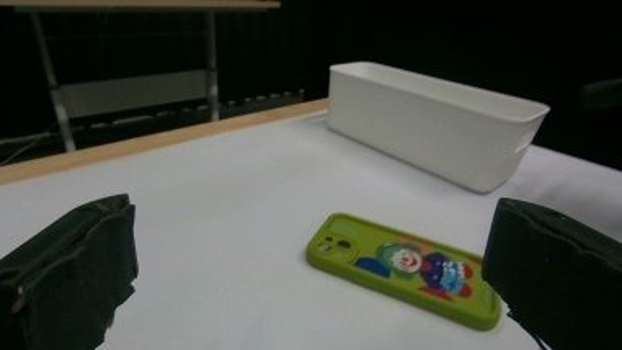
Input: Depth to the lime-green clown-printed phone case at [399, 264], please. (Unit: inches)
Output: 11.5 inches
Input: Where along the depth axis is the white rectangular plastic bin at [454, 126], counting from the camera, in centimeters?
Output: 40.5 centimeters
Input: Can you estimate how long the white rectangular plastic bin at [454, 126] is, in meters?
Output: 0.259 meters
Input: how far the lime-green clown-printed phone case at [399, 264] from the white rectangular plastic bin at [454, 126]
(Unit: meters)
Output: 0.205 meters
